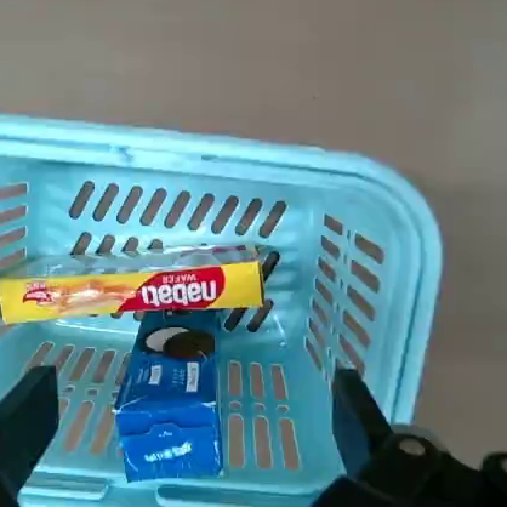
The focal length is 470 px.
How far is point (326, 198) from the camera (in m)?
0.397
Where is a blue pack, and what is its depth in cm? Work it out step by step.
Position in the image: (174, 392)
Opposite edges: (118, 396), (216, 396)
Span in pixels = 216 - 118 = 98 px
True span ≈ 6.1 cm
Distance from the camera = focal length * true span / span in pixels = 470 * 6.1 / 98 = 29.3 cm
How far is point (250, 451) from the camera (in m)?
0.332
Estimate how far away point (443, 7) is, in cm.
39.9
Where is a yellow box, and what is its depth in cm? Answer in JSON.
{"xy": [129, 291], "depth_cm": 34.5}
